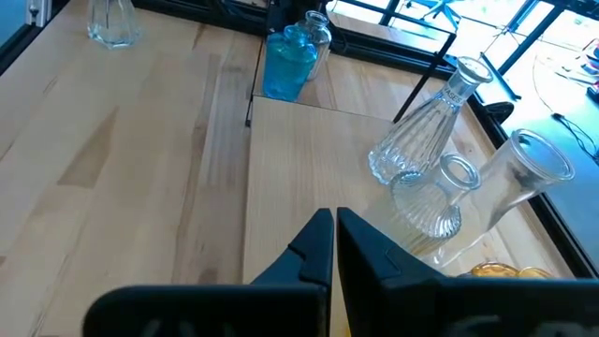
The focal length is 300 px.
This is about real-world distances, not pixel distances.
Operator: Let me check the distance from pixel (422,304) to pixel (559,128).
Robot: 138 inches or so.
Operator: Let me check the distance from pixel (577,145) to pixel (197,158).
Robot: 131 inches or so.
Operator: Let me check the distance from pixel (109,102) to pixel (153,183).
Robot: 5 inches or so.
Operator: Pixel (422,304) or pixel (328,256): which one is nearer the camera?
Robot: Pixel (422,304), by the look of it.
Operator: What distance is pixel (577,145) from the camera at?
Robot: Estimated at 102 inches.
